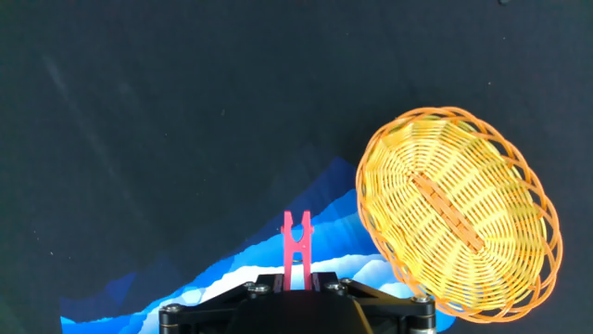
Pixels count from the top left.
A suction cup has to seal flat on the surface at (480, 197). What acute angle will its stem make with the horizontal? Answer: 82 deg.
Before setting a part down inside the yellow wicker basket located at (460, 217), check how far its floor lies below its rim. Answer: 0.036 m.
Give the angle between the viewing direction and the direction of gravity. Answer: 11 deg.
